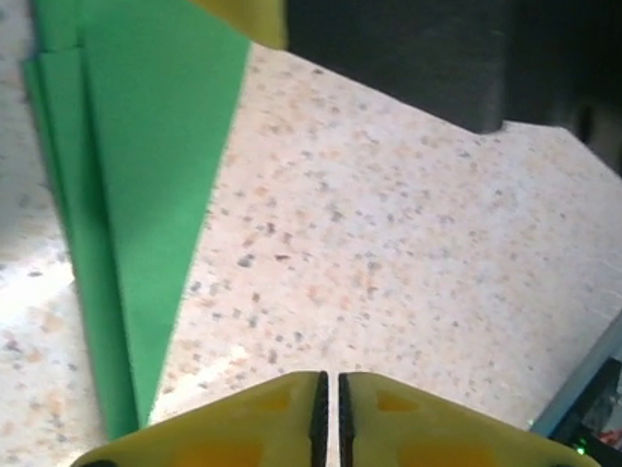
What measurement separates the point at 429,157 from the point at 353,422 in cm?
13.0

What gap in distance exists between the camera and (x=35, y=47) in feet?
0.310

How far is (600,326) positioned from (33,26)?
42.6 cm

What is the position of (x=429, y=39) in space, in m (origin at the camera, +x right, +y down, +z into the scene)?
(0.016, -0.026, 0.077)

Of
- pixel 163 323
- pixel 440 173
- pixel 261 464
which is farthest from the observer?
pixel 440 173

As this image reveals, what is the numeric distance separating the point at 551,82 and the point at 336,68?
0.032 metres

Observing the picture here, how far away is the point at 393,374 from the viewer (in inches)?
8.69

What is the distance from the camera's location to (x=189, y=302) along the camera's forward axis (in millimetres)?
137

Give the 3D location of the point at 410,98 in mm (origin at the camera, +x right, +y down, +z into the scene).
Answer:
(14, -19, 82)

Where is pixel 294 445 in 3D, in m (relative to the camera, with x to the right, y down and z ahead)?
(-0.002, 0.024, 0.068)

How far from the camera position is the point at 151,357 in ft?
0.438

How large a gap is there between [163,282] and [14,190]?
39mm

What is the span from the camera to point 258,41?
0.262 ft

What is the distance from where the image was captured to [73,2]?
0.313ft

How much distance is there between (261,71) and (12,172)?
0.182 ft

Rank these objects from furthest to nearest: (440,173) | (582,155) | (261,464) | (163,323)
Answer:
(582,155), (440,173), (163,323), (261,464)

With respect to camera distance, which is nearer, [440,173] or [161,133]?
[161,133]

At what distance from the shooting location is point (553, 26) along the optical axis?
8.0cm

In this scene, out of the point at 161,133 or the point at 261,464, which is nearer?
the point at 261,464

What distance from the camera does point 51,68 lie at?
9.6 centimetres

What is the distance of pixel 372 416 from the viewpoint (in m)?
0.074

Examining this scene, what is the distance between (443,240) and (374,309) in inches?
1.56

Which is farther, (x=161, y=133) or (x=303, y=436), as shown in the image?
(x=161, y=133)
